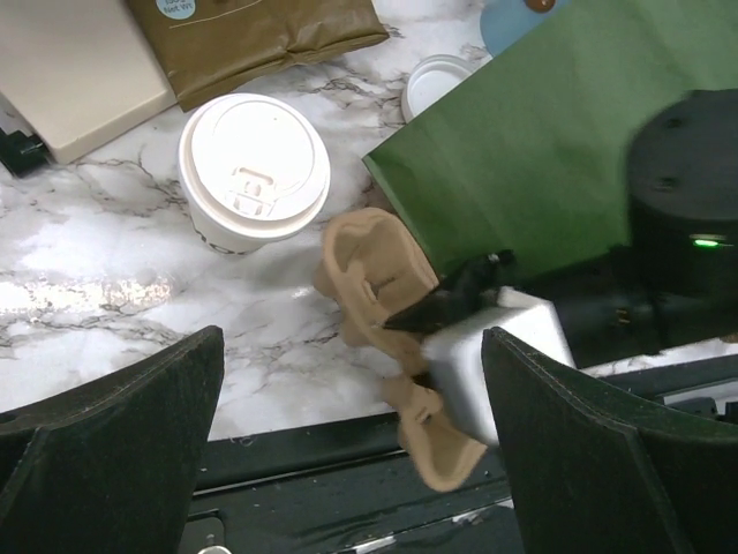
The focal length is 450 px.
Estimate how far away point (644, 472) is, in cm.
6.2
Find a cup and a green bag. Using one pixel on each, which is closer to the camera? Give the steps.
Cup: at (255, 164), depth ~ 25.9 cm
Green bag: at (513, 162), depth ~ 31.5 cm
Comparison: 25.9 < 31.5
Answer: cup
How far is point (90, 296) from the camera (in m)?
0.31
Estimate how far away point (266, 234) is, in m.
0.26
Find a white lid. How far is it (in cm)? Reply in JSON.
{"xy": [439, 74], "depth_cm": 46.2}
